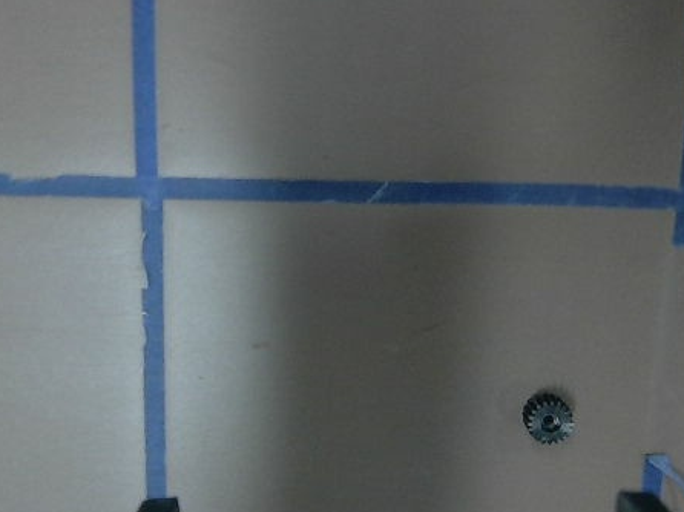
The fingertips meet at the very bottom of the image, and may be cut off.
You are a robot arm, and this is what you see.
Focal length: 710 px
fingertip plane to the gear - 17 centimetres
the gear left or right of hand - right
